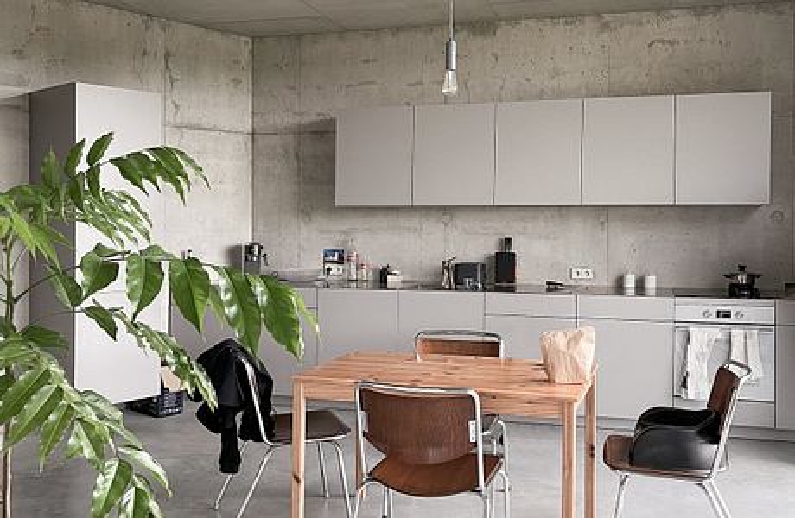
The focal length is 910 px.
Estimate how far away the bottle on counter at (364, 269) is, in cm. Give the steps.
Edges: (364, 255), (364, 284)
Physical size ~ 24.5 cm
Size in pixels = 284 - 255 = 29 px
Distance = focal length * physical size / size in pixels = 910 * 24.5 / 29 = 768.8 cm
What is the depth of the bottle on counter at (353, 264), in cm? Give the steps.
Edges: (352, 250), (352, 281)
Physical size ~ 27.2 cm
Size in pixels = 281 - 250 = 31 px
Distance = focal length * physical size / size in pixels = 910 * 27.2 / 31 = 798.5 cm
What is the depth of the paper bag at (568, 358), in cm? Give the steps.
Edges: (568, 328), (568, 384)
Physical size ~ 23.3 cm
Size in pixels = 384 - 328 = 56 px
Distance = focal length * physical size / size in pixels = 910 * 23.3 / 56 = 378.6 cm
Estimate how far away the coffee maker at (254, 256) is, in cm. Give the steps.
Edges: (254, 242), (254, 274)
Physical size ~ 28.5 cm
Size in pixels = 274 - 242 = 32 px
Distance = focal length * physical size / size in pixels = 910 * 28.5 / 32 = 810.5 cm
